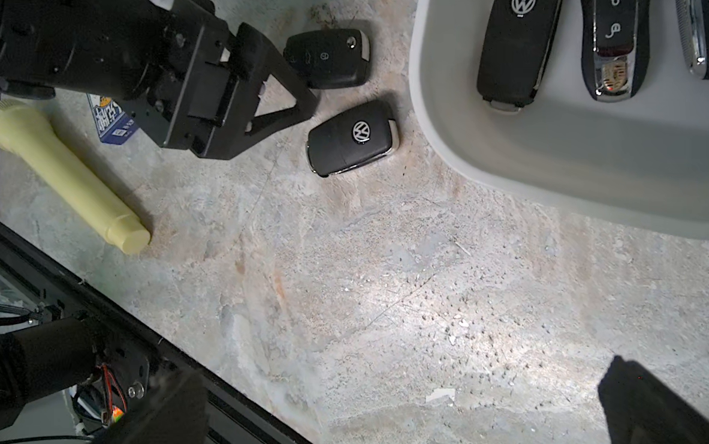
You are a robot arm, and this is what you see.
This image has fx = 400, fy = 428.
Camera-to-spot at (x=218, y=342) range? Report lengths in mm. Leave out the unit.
349
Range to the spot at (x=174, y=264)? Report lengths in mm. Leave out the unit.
378
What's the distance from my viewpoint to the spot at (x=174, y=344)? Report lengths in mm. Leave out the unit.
381
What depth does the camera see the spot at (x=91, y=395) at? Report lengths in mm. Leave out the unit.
448
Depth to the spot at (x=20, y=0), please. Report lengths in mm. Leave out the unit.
175
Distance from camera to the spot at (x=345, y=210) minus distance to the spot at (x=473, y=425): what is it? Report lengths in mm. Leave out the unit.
46
